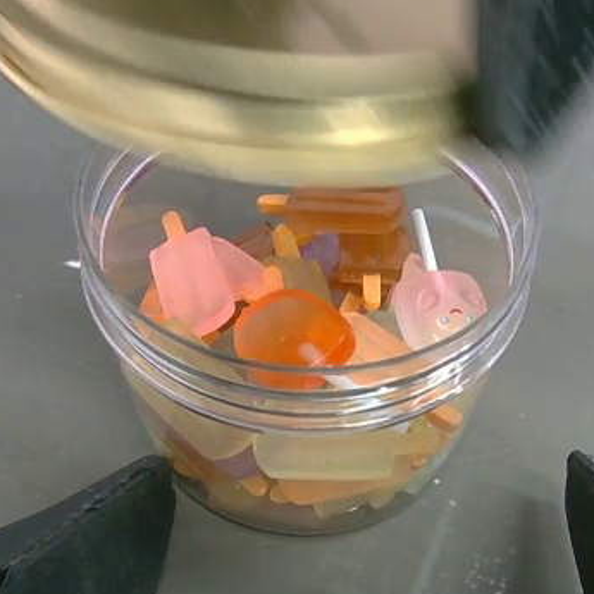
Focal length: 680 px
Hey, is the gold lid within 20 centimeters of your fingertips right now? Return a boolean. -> True
